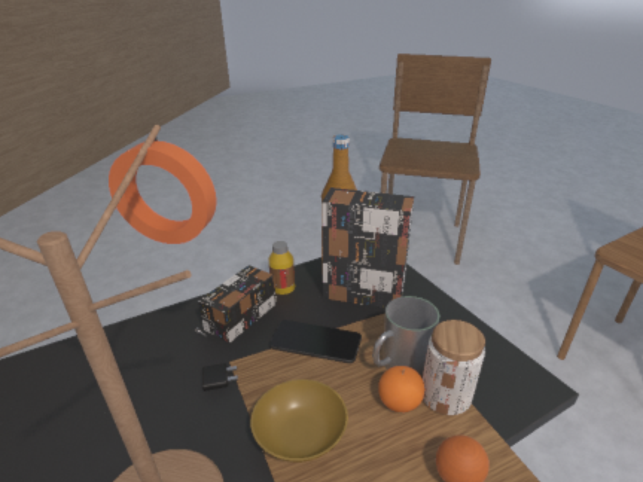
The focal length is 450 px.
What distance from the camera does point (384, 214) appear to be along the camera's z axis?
78.3cm

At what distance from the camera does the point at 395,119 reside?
7.408 feet

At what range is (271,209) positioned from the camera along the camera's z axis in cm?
266.7

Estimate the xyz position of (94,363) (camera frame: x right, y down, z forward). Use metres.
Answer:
(-0.203, 0.110, 0.404)

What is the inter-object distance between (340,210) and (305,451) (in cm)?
40.1

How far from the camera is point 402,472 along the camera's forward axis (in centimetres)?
58.3

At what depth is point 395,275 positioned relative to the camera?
84.1 cm

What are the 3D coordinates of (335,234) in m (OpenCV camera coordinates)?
(0.027, -0.012, 0.829)

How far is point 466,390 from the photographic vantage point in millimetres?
629

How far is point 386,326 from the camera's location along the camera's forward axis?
711mm

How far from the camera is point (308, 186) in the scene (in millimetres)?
2934
